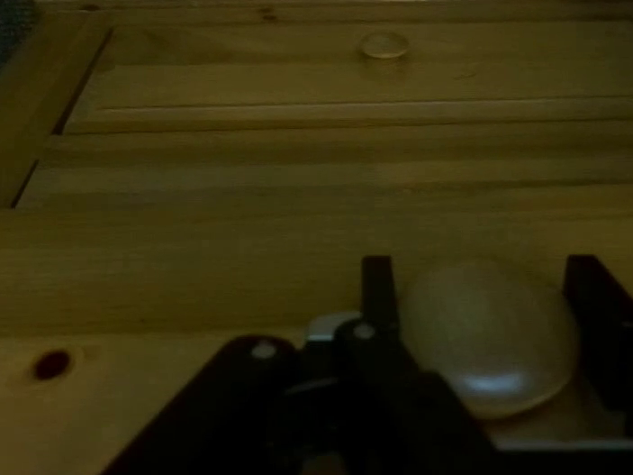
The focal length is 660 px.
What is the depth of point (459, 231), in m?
0.206
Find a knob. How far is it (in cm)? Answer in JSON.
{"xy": [384, 43], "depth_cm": 60.3}
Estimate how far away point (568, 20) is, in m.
0.661
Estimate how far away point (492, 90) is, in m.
0.559
